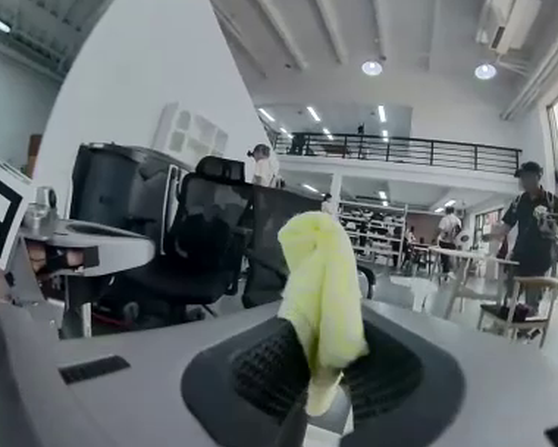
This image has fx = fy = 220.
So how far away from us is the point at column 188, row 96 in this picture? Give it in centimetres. 254.0cm
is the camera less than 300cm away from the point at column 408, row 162 no
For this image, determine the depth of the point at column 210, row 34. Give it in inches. 96.7in
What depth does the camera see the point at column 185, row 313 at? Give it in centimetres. 126.1cm
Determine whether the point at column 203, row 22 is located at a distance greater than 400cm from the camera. no
